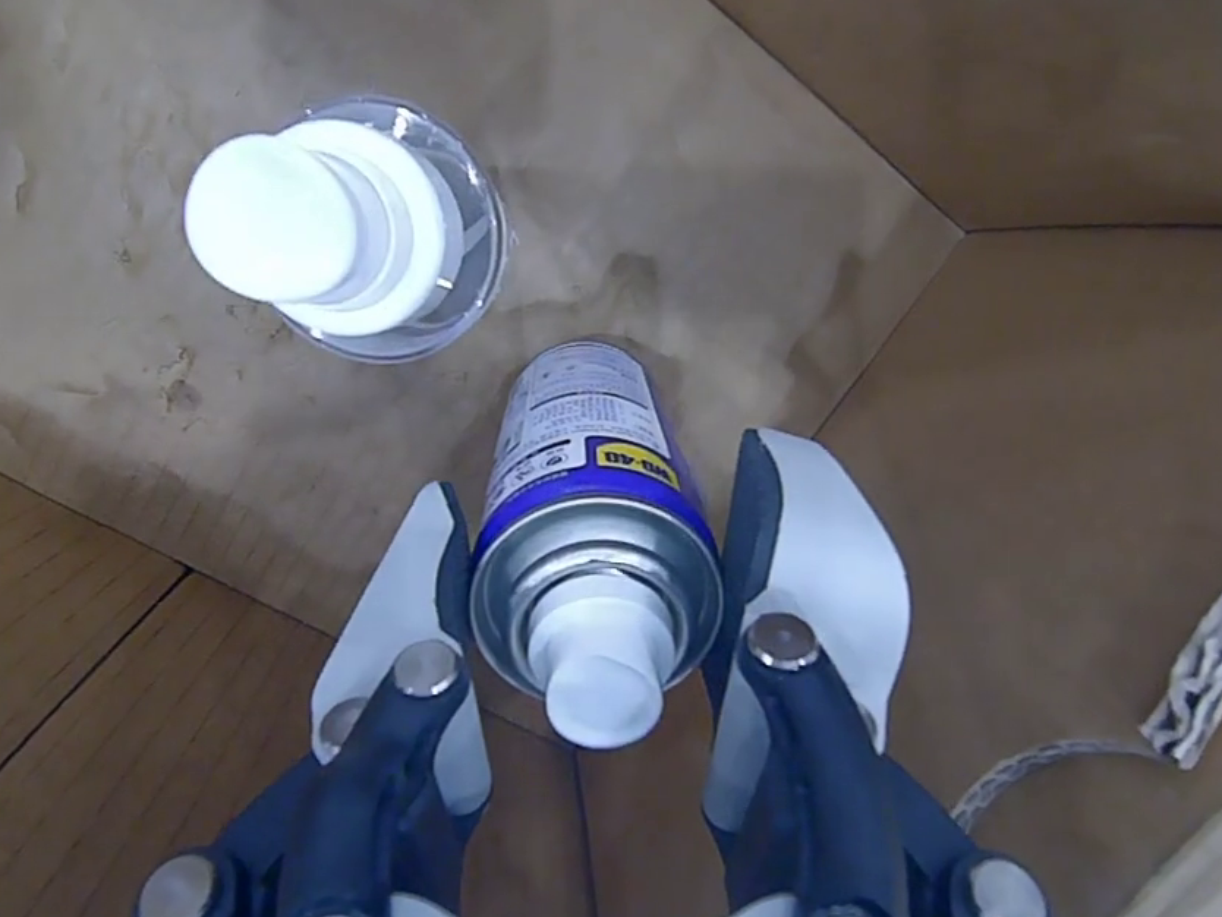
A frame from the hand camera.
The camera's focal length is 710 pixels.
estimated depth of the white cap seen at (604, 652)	8.8 cm
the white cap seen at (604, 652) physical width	1.9 cm
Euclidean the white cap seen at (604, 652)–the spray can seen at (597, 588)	1.0 cm
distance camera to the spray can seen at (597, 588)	9.7 cm
